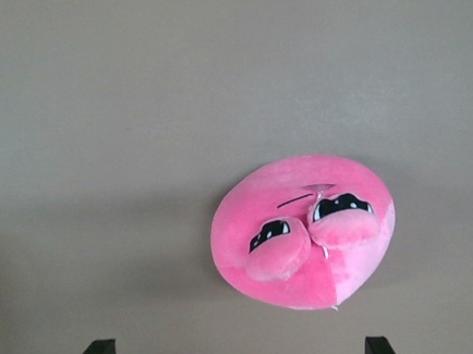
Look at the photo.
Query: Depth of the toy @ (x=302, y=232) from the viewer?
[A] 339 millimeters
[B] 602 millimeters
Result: [A] 339 millimeters
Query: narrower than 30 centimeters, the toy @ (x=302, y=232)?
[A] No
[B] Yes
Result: [B] Yes
